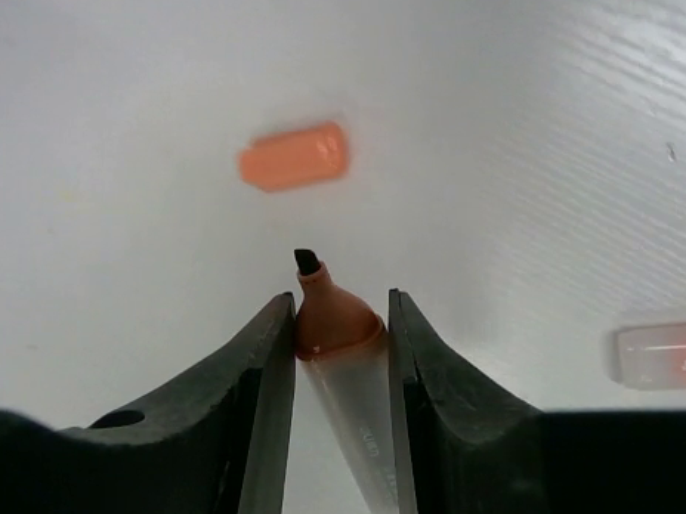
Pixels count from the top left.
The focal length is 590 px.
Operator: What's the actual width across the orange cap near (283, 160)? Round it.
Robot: 2 centimetres
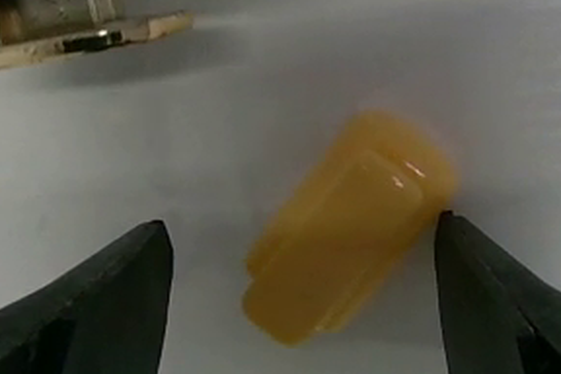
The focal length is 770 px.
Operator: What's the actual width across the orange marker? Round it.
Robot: 2 centimetres
